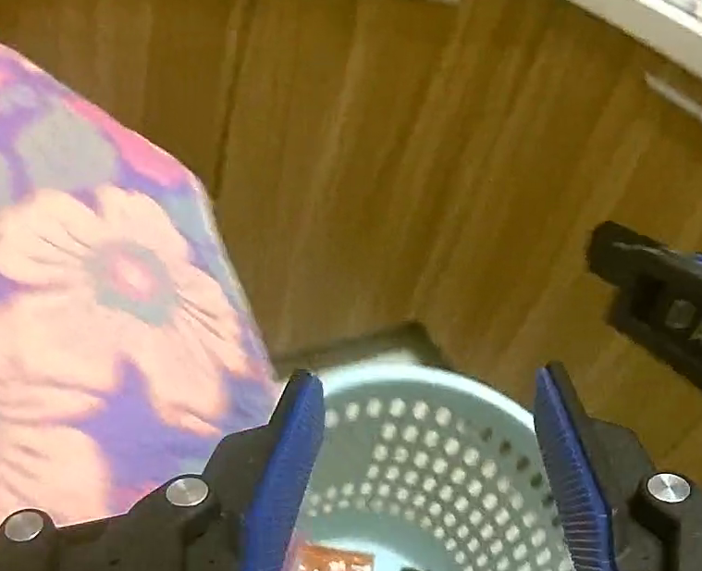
* **distance from camera to the spot at pixel (x=180, y=170):** 11.5 inches
* **estimated depth of the spot at pixel (x=316, y=217):** 32.2 inches
* **the spot at pixel (x=371, y=557) z-depth:** 21.5 inches
* **the spot at pixel (x=157, y=539) distance from the spot at pixel (x=73, y=427):** 3.7 inches
* **lens-to-spot at pixel (x=157, y=539) distance:** 2.8 inches
* **nearer item, the spot at pixel (x=73, y=427) vs the spot at pixel (x=60, y=93):** the spot at pixel (x=73, y=427)
* **camera-to-spot at pixel (x=604, y=546) distance:** 2.6 inches
* **Distance (the spot at pixel (x=180, y=170), the spot at pixel (x=316, y=217)):** 20.8 inches
